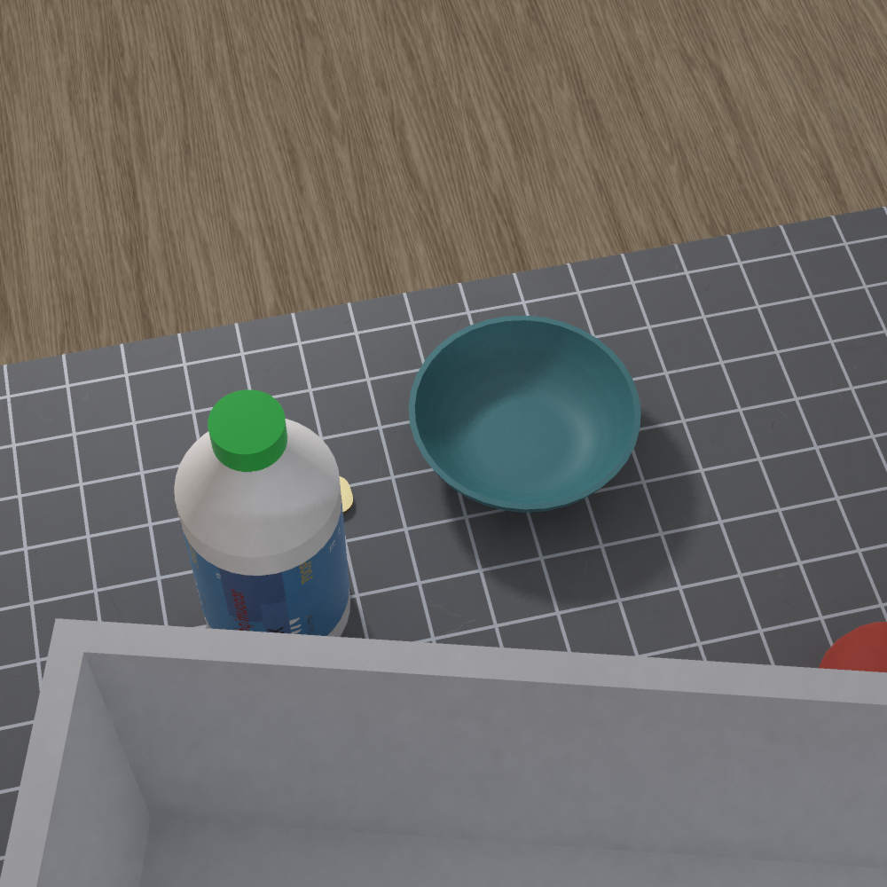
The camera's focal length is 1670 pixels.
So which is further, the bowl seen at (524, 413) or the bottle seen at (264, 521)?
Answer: It's the bowl.
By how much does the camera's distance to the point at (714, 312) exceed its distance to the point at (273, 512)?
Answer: About 209 millimetres further away.
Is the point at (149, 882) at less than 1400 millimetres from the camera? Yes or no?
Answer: Yes.
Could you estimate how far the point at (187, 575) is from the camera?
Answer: The point at (187, 575) sits about 790 millimetres away.
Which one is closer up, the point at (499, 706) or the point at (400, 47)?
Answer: The point at (499, 706) sits closer.
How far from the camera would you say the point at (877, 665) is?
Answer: The depth is 702 millimetres.
